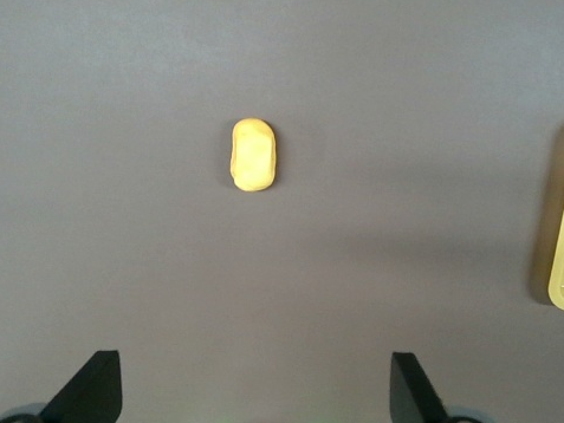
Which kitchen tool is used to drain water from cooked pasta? A colander
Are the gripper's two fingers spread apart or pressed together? The two fingers are spread apart.
Tell me the distance from the viewpoint to point column 416, row 127. around 590 mm
Find the distance between the potato @ column 254, row 156 and the camera. around 568 mm
Tell me the distance between the camera and point column 225, row 31. around 578 mm
Along the viewing direction, how far away is point column 170, row 217? around 638 mm
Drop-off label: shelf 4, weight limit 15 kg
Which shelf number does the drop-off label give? The label gives shelf 4.
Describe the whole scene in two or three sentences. A small yellow, rounded oblong object lies on a plain grey surface. Part of another yellow item shows at the right edge, and two dark gripper fingers reach in from the bottom corners.
